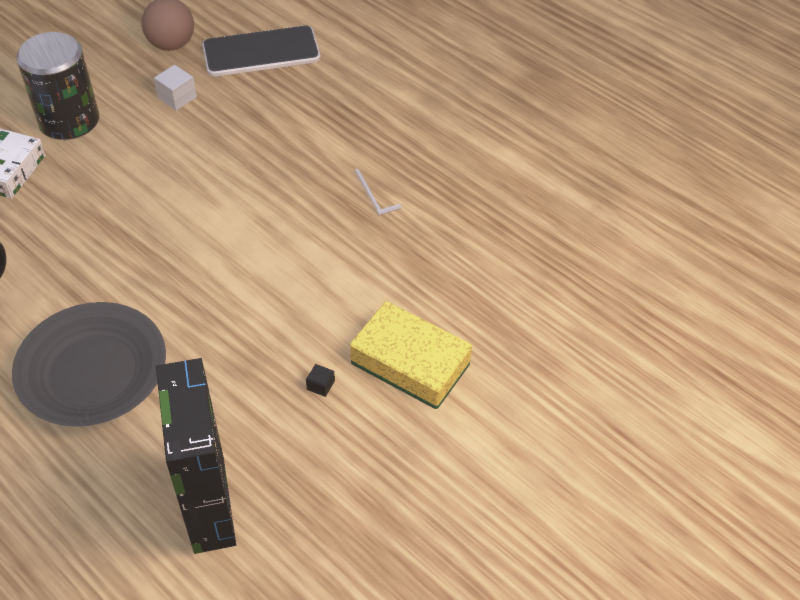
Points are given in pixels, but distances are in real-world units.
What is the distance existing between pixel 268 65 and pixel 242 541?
2.161ft

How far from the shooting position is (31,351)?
1.109m

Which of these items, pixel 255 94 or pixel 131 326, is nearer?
pixel 131 326

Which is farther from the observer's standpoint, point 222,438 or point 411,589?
point 222,438

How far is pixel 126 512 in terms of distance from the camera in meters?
1.016

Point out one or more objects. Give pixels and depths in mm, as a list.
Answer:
- can (58, 85): 1250 mm
- cube (320, 380): 1085 mm

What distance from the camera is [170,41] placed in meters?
1.388

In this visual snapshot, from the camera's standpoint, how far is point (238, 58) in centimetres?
140.6

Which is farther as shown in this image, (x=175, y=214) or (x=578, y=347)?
(x=175, y=214)

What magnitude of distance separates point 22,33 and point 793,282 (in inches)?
40.12

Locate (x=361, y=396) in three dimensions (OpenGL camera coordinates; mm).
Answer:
(-39, -97, -1100)

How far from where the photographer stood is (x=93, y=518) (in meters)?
1.012

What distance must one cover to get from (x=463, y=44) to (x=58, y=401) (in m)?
0.708

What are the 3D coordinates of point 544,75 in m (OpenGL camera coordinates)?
(0.186, 0.290, -1.408)

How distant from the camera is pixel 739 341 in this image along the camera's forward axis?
45.26 inches

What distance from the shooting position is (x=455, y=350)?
3.588 feet

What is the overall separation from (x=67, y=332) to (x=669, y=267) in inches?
25.68

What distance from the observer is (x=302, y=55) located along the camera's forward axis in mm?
1412
